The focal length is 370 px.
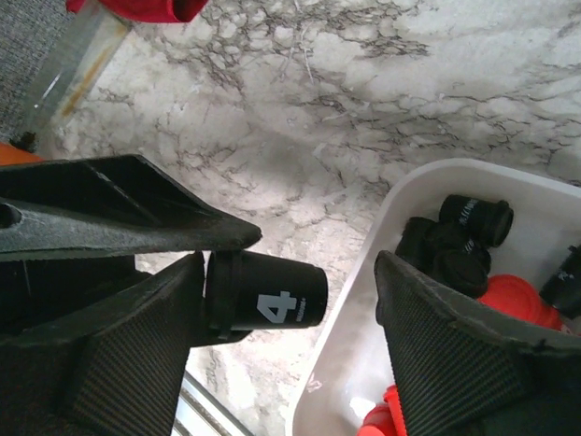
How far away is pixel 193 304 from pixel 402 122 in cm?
26.5

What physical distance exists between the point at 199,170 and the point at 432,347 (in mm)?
379

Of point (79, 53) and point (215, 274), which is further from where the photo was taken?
point (79, 53)

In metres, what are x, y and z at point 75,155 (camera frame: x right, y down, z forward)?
(-0.329, -0.096, 0.561)

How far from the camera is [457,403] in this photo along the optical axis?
0.08m

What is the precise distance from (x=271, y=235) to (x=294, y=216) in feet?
0.10

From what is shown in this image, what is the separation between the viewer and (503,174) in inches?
8.76

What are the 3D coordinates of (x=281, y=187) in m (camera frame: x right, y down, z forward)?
(-0.009, -0.031, 0.373)

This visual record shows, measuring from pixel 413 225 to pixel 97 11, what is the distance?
1.887 ft

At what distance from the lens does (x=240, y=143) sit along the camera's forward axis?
411 millimetres

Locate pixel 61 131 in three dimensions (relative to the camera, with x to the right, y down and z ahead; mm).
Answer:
(-371, -141, 593)

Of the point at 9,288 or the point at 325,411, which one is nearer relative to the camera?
the point at 9,288

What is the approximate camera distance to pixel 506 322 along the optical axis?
0.08 m

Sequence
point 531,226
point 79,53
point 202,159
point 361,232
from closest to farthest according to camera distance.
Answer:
point 531,226
point 361,232
point 202,159
point 79,53

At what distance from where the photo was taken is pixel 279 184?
375 mm

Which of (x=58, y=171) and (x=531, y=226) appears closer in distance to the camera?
(x=58, y=171)

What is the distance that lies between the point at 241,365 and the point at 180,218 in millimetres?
255

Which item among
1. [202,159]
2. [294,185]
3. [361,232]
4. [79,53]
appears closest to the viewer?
[361,232]

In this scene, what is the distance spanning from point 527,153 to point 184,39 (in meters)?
0.44

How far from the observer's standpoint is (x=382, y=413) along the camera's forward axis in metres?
0.27

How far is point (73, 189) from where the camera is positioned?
14.8 cm

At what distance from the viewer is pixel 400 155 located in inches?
12.74

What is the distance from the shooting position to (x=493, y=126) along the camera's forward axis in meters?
0.29
